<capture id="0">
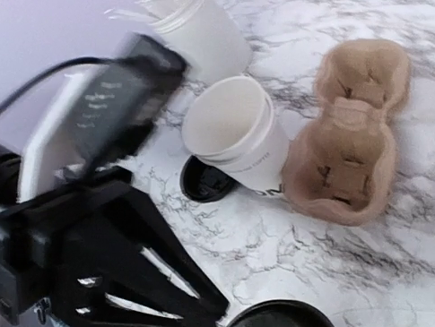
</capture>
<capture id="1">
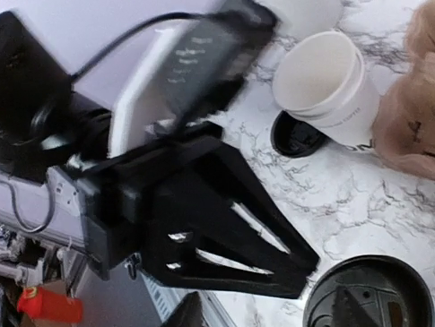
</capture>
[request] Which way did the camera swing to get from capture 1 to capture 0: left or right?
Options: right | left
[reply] right
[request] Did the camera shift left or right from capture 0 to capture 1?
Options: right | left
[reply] left
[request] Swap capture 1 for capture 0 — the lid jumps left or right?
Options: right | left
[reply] left
